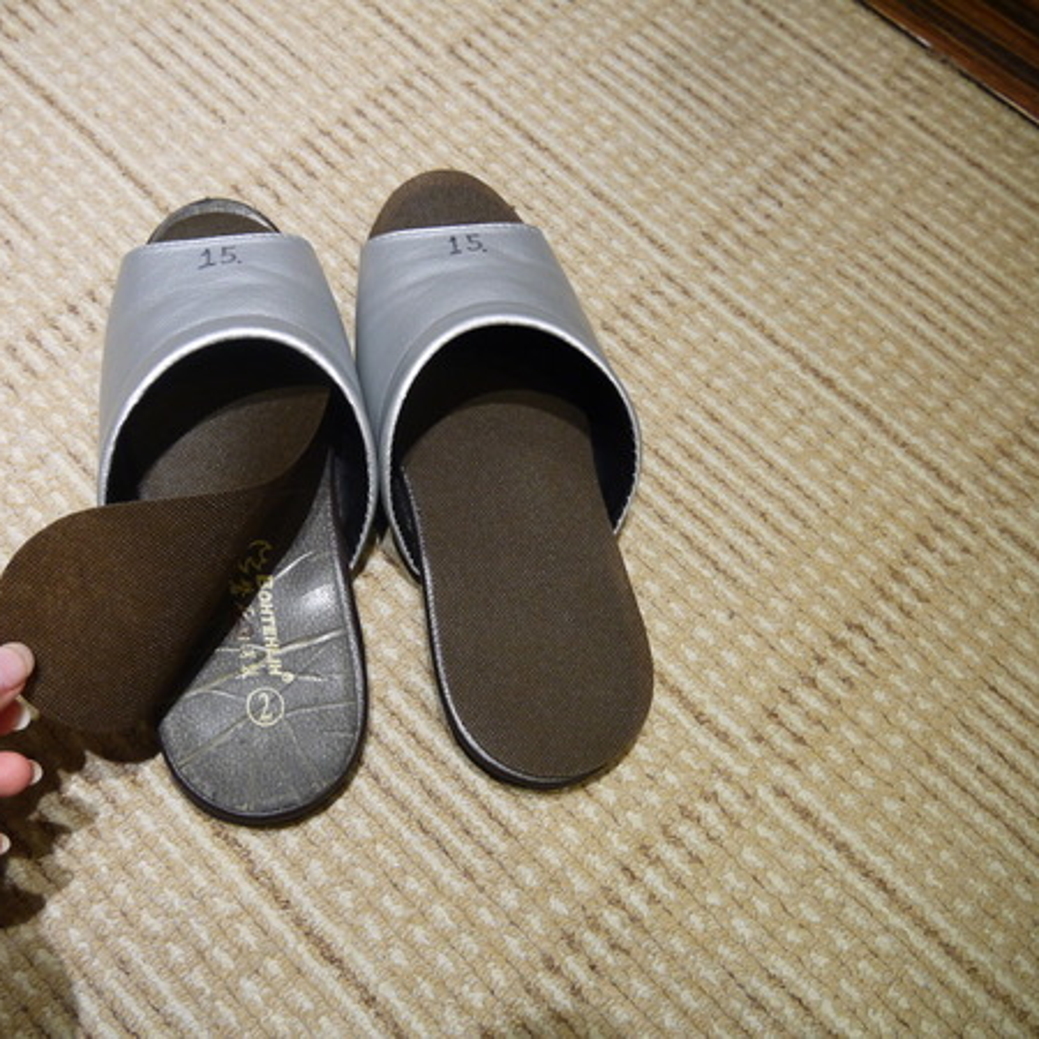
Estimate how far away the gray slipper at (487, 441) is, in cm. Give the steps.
Edge pixels: (456, 170), (568, 786)
True span across the view ~ 25.2 cm
Apparent span = sqrt((568 - 456)**2 + (786 - 170)**2) = 626 px
Focal length ~ 1120 px
Depth = focal length * true span / apparent span = 1120 * 25.2 / 626 = 45.1 cm
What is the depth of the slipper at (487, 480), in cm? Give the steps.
Edge pixels: (456, 170), (568, 786)
True span across the view ~ 25.2 cm
Apparent span = sqrt((568 - 456)**2 + (786 - 170)**2) = 626 px
Depth = focal length * true span / apparent span = 1120 * 25.2 / 626 = 45.1 cm
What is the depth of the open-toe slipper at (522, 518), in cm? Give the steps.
Edge pixels: (456, 170), (568, 786)
True span across the view ~ 25.2 cm
Apparent span = sqrt((568 - 456)**2 + (786 - 170)**2) = 626 px
Depth = focal length * true span / apparent span = 1120 * 25.2 / 626 = 45.1 cm
